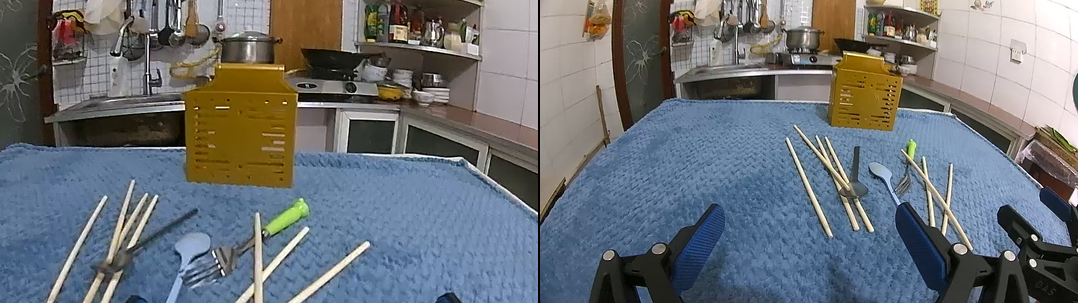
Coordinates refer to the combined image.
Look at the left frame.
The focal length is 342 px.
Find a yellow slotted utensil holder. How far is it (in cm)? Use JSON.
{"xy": [239, 134], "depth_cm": 44.7}
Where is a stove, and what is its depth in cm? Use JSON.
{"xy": [327, 84], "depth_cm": 142.1}
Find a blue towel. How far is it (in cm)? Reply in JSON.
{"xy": [456, 247], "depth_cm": 33.6}
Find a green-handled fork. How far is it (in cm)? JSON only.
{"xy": [286, 217], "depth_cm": 36.4}
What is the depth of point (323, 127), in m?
1.47
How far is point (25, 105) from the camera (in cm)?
147.0
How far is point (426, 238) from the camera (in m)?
0.36
